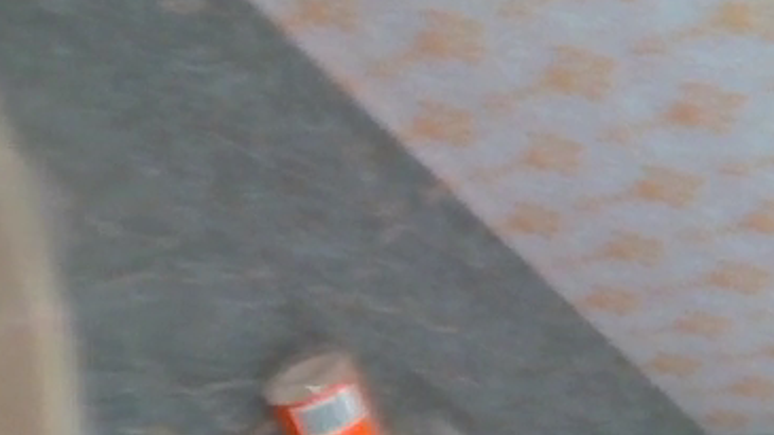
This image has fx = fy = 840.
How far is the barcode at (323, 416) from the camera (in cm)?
51.9
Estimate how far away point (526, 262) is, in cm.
80.6
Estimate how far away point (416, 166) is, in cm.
70.8
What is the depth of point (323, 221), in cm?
61.8
